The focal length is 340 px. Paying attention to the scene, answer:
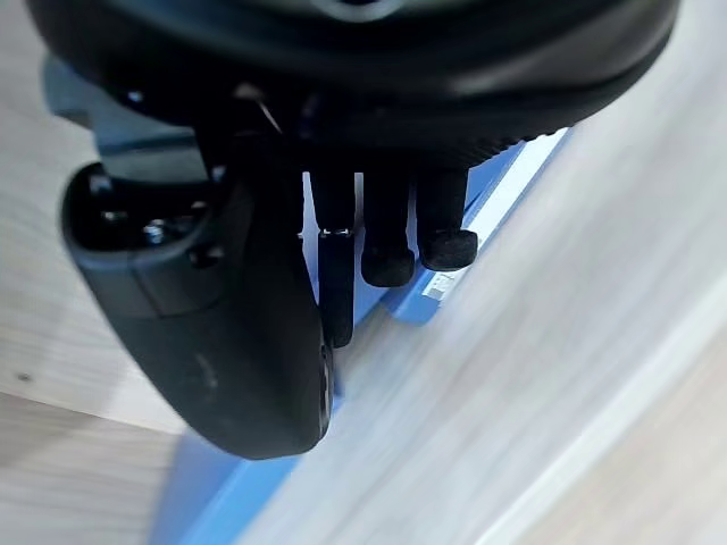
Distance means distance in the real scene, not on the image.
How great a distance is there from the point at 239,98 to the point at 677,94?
0.474 ft

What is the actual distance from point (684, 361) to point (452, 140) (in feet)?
0.30

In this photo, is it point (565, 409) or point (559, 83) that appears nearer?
point (559, 83)

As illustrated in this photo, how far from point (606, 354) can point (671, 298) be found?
0.02 m

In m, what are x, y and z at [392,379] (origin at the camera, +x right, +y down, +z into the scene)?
(0.012, 0.053, 0.173)

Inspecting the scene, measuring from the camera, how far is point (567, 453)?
103 mm

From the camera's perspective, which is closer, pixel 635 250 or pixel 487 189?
pixel 635 250

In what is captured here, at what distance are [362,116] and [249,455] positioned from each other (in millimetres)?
77

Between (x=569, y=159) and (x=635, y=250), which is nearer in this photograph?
(x=635, y=250)

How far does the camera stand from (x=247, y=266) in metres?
0.06

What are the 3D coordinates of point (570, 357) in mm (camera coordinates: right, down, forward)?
(65, 27, 112)

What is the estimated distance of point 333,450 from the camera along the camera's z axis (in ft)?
0.63

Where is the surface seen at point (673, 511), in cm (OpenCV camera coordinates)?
(8.3, 6.5, 9.2)

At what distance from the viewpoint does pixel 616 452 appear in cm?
10.0

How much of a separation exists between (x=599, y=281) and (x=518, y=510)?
7.8 centimetres

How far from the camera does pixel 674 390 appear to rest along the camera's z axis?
0.09 meters

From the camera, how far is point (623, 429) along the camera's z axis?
9.9 centimetres

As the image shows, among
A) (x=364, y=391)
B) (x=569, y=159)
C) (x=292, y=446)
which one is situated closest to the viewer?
(x=292, y=446)

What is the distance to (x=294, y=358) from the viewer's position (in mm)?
72

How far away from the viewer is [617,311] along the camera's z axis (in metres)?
0.11

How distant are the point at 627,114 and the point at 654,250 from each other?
5.9 cm

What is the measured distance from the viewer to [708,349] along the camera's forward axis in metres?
0.09

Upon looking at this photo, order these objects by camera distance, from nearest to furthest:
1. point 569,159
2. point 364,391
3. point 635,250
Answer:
point 635,250 < point 569,159 < point 364,391
